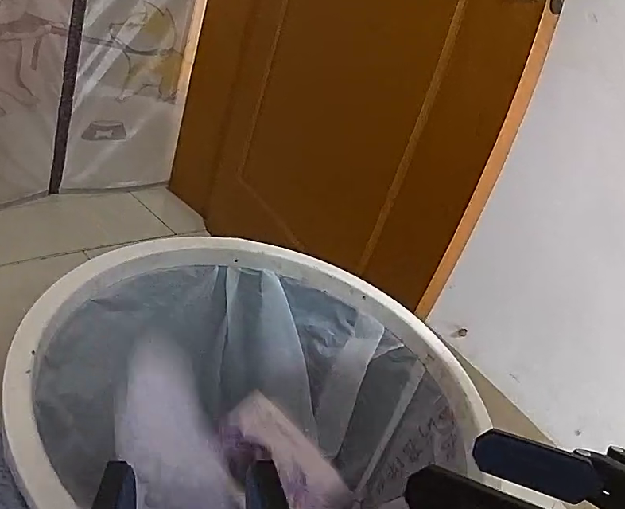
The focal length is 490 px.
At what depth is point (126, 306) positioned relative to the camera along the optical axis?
26.2 centimetres

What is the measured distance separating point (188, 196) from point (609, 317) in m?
1.218

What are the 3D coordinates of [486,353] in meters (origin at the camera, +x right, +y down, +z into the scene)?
(0.426, 0.215, 1.113)

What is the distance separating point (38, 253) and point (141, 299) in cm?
97.1

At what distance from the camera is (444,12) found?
2.247ft

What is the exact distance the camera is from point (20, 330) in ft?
0.606

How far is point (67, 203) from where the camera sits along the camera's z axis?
1.303m

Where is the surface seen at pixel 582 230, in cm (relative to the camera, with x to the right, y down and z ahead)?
(57.8, -7.6, 92.8)

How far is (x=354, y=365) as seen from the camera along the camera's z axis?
0.315m

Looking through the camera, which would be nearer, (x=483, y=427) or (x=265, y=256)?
(x=483, y=427)

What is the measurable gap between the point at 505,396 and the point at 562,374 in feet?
0.537

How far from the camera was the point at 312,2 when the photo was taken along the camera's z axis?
0.966m

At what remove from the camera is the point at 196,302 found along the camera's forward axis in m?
0.300

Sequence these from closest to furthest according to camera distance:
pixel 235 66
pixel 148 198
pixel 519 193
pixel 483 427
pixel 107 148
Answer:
pixel 483 427
pixel 519 193
pixel 235 66
pixel 107 148
pixel 148 198

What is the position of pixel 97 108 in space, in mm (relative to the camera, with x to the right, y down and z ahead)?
(-581, -437, 1258)

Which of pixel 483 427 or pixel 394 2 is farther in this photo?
pixel 394 2

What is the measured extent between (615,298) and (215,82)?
1129mm

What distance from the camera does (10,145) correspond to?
3.661ft

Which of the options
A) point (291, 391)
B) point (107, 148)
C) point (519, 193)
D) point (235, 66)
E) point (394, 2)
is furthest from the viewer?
point (107, 148)

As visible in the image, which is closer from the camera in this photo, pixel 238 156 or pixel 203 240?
pixel 203 240

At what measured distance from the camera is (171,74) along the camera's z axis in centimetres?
137.5

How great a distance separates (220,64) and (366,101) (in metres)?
0.601

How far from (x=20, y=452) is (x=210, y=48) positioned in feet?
4.469
